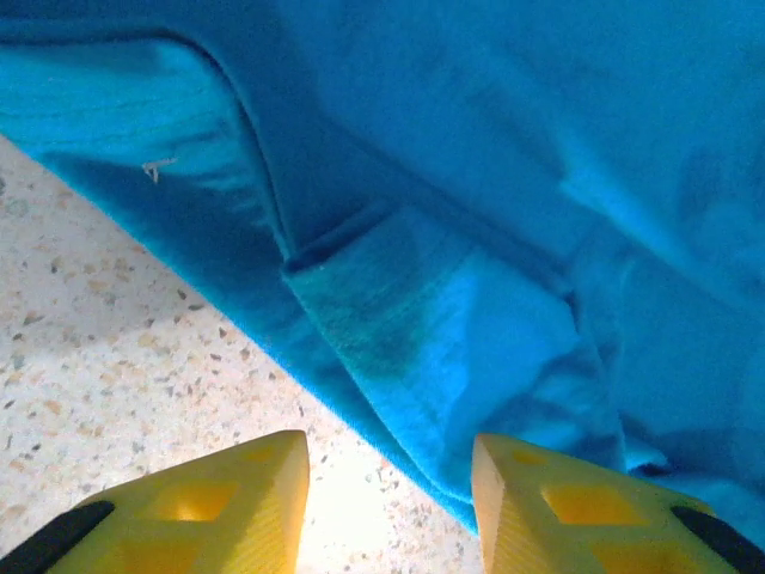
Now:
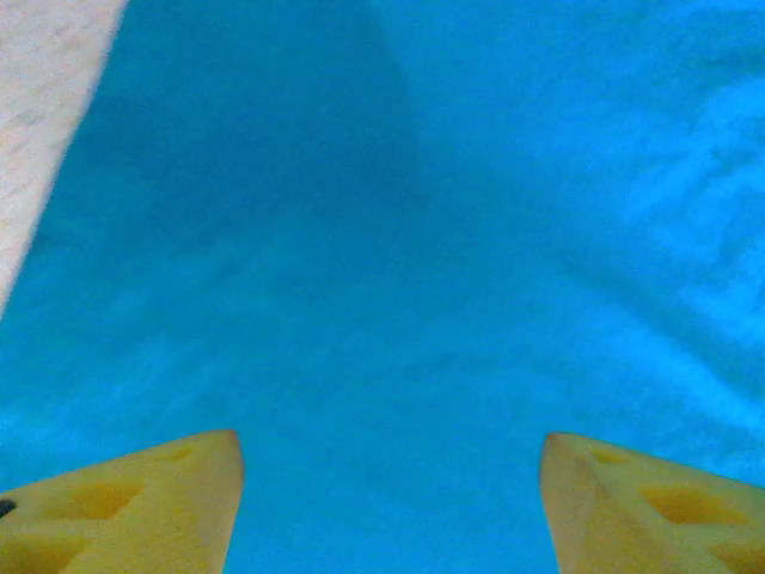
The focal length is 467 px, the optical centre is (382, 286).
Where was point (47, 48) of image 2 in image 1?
out of view
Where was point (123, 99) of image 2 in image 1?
out of view
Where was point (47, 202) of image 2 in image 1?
out of view
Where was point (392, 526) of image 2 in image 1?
out of view
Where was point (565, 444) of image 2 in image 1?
on the gripper
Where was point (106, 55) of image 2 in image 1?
out of view
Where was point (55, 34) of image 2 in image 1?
out of view
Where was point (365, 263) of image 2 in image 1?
out of view
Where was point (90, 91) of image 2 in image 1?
out of view
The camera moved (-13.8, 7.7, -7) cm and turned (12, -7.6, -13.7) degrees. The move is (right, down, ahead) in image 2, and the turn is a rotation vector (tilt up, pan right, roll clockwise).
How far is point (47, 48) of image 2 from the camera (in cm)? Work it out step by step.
Match in image 1: out of view, so can't triangulate
Depth ≈ 13.9 cm
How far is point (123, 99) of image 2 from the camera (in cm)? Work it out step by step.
Match in image 1: out of view, so can't triangulate
Depth ≈ 14.4 cm
